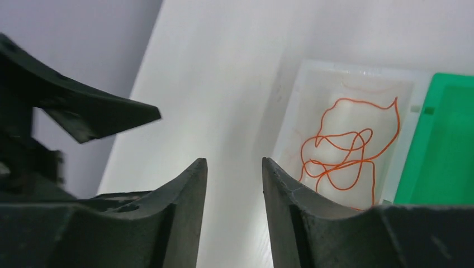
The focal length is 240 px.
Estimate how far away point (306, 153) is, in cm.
32.5
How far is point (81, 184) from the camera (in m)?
0.540
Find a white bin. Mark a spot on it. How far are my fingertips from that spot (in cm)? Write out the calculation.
Where the fingertips would meet: pixel (233, 162), depth ~ 15.0 cm
White bin: pixel (356, 103), depth ~ 30.5 cm
Forward = object depth - fingertip depth = 30.5 - 15.0 = 15.5 cm
Right of the fingertips ~ 15.4 cm
Down from the fingertips ~ -5.6 cm
Straight-line distance = sqrt(forward**2 + right**2 + down**2) = sqrt(15.5**2 + 15.4**2 + (-5.6)**2) = 22.6 cm
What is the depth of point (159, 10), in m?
0.572
